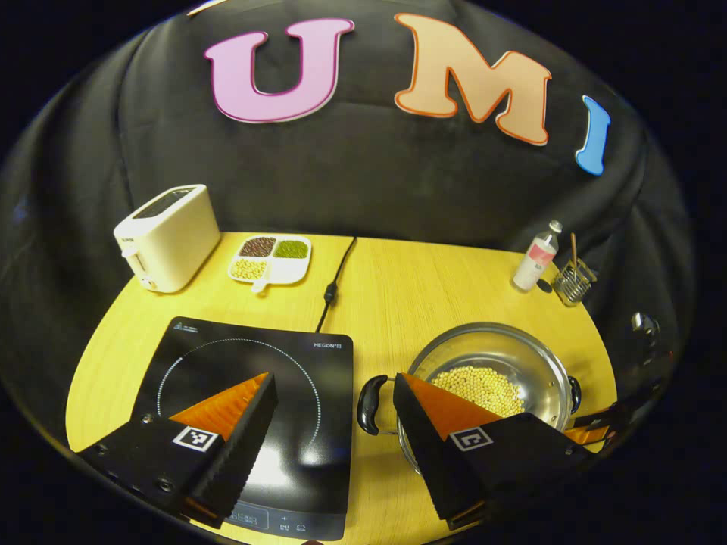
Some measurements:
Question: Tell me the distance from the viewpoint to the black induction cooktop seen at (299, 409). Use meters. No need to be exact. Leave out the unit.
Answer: 0.21

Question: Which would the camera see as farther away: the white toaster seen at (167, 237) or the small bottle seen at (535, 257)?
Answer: small bottle

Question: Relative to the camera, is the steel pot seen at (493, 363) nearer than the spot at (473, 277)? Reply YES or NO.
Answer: YES

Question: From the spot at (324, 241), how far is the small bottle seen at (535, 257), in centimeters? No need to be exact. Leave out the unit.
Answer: 47

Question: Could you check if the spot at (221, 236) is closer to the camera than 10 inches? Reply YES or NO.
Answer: NO

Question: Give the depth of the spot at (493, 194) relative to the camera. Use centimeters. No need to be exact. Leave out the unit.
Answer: 46

